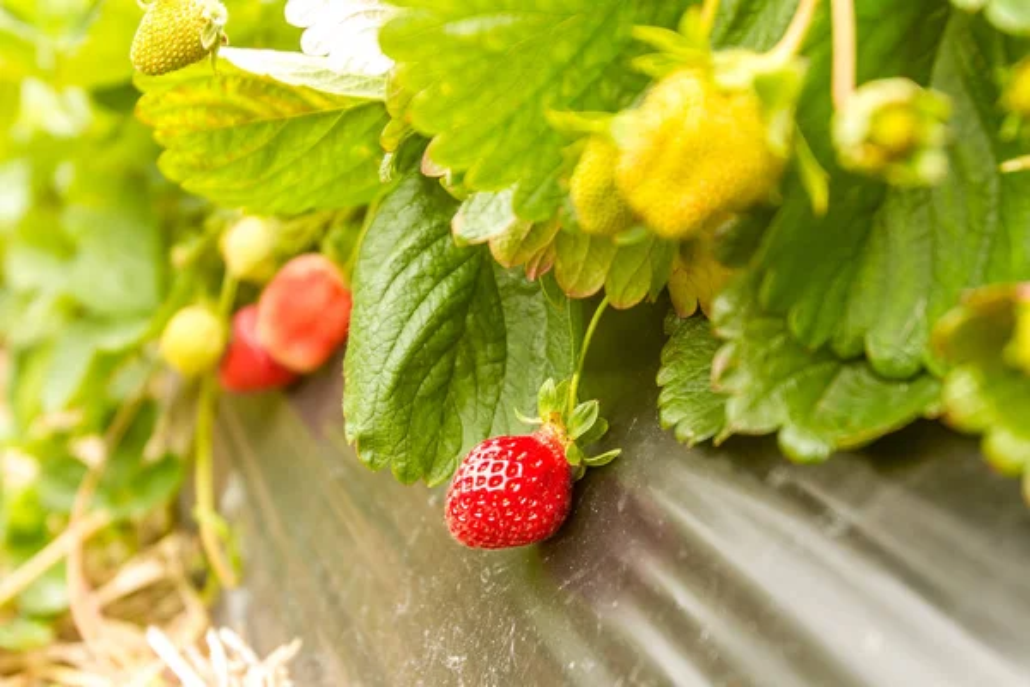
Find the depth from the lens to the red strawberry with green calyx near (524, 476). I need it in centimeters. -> 34
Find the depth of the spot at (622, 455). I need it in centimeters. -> 35
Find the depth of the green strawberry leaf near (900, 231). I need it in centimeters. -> 29
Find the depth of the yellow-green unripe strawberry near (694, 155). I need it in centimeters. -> 28
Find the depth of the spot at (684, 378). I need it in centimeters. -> 32
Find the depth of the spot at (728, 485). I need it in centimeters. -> 31
